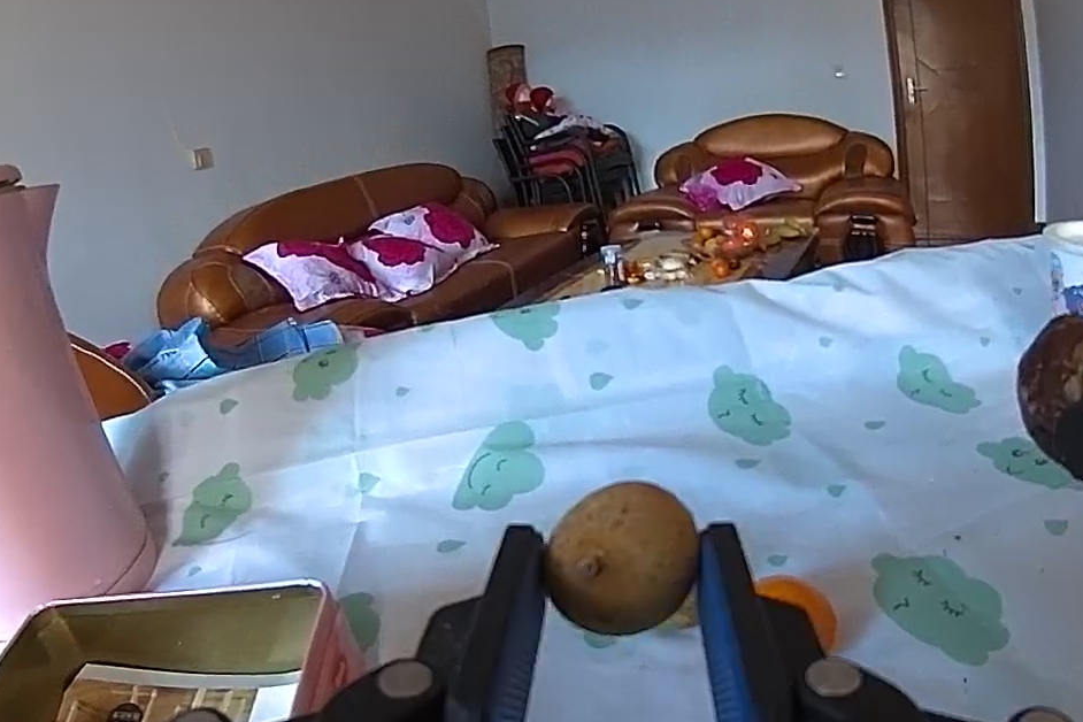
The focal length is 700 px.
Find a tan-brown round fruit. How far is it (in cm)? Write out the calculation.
Position in the image: (623, 548)
Endpoints: (621, 483), (621, 634)
Span in the image = 634 - 483 = 151 px
Physical span ≈ 2.5 cm
Depth = focal length · physical span / span in the image = 700 · 2.5 / 151 = 11.6 cm
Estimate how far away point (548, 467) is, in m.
0.365
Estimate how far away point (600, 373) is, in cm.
41.6
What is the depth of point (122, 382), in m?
1.018
